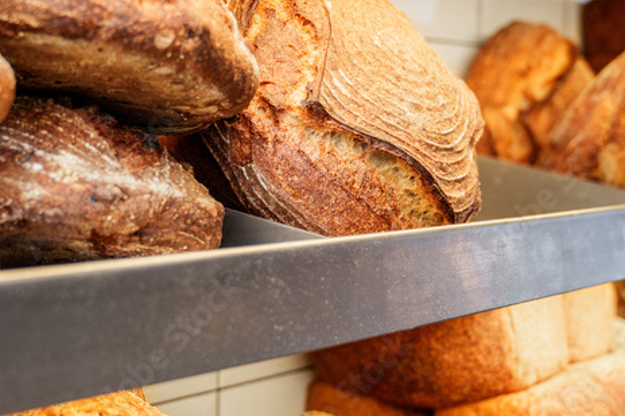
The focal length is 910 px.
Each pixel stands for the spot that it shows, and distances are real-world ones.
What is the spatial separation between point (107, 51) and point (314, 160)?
339 millimetres

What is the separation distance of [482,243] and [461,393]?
23.9 inches

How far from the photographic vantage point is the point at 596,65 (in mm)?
2199

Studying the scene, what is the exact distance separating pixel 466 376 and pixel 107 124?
85 cm

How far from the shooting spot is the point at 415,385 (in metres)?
1.43

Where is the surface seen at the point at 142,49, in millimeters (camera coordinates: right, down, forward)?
(-126, -118, 659)

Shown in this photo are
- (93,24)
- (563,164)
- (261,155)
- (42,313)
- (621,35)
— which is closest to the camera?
(42,313)

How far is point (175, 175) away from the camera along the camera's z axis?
2.48ft

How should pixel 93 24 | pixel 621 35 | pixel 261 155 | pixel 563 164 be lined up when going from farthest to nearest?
pixel 621 35
pixel 563 164
pixel 261 155
pixel 93 24

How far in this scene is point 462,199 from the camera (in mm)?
1044

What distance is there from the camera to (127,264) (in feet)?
1.90

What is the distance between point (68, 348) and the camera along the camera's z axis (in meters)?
0.55

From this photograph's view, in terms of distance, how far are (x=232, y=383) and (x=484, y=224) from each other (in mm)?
735

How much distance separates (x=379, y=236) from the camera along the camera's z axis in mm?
775

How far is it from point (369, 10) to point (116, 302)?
1.94 ft

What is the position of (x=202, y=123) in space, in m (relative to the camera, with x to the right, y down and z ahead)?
(-0.10, -0.08, 0.81)

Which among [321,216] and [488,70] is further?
[488,70]

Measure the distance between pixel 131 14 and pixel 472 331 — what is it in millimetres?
893

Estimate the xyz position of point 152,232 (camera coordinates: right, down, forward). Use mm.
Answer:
(-129, 19, 726)

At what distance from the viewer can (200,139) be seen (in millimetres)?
970

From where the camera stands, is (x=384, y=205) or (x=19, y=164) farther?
(x=384, y=205)

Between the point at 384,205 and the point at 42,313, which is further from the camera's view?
the point at 384,205

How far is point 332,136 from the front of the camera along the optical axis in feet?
3.14
